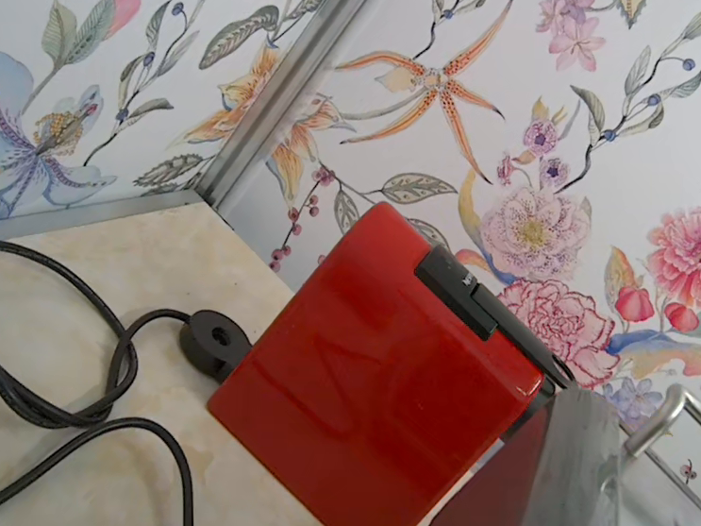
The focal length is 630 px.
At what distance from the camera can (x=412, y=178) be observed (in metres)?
0.759

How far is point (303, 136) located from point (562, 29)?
0.329 metres

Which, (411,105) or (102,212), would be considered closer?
(102,212)

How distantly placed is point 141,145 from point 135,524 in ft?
1.166

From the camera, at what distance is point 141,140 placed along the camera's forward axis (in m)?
0.641

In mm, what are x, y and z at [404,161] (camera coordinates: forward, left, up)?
(758, -68, 116)

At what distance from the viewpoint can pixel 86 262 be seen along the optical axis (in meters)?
0.553

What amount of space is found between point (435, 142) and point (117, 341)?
40.7cm

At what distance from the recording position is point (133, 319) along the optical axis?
54.0 cm

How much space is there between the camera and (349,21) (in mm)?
737

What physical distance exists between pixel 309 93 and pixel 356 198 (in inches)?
5.16

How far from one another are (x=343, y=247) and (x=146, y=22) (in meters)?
0.231

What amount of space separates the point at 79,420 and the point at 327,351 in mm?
165

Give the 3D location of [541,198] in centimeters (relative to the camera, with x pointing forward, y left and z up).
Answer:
(71.3, -22.3, 7.0)

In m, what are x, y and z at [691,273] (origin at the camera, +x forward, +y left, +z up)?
(0.672, -0.385, -0.011)

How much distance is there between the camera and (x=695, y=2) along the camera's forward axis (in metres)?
0.623

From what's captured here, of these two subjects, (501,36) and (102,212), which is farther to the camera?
(501,36)

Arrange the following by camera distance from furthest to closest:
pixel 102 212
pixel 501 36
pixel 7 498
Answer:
pixel 501 36, pixel 102 212, pixel 7 498

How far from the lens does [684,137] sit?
650 mm

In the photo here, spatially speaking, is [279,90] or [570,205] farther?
[279,90]

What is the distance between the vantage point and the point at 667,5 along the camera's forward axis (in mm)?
633

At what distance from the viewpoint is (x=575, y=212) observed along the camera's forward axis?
0.703m

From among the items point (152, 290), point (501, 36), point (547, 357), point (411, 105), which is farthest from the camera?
point (411, 105)
